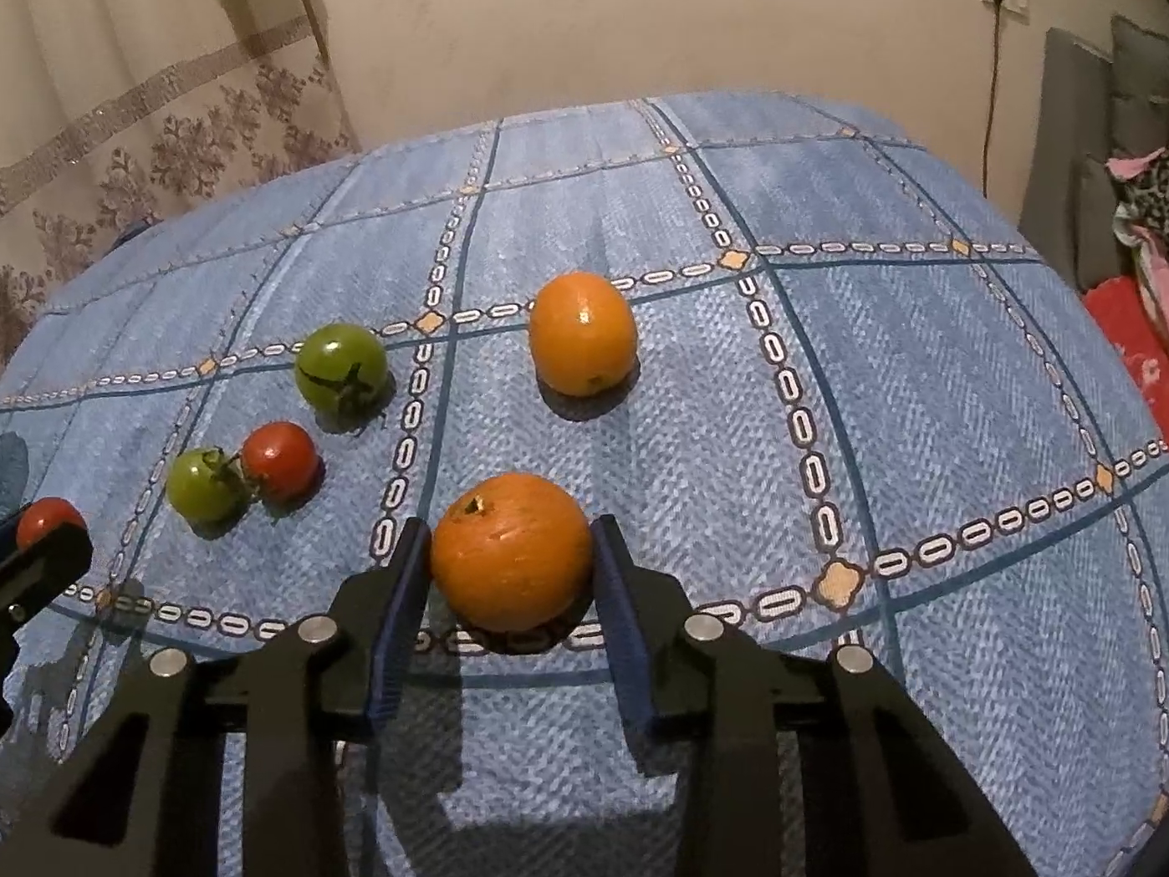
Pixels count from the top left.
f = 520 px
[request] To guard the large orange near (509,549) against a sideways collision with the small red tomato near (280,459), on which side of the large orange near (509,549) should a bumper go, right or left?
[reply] left
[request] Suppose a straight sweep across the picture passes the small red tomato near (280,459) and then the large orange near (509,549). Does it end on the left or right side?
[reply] right
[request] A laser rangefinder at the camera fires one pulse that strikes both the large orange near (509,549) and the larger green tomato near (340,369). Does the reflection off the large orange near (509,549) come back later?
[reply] no
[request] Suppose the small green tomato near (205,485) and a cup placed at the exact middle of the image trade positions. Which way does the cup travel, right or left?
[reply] left
